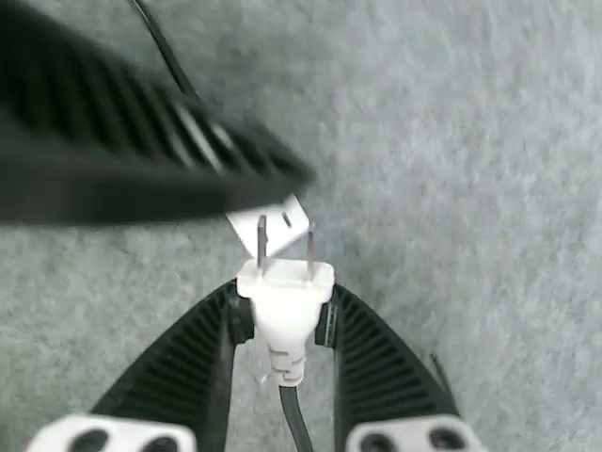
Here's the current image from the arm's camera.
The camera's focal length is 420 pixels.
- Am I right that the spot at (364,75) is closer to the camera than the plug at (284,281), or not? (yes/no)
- No
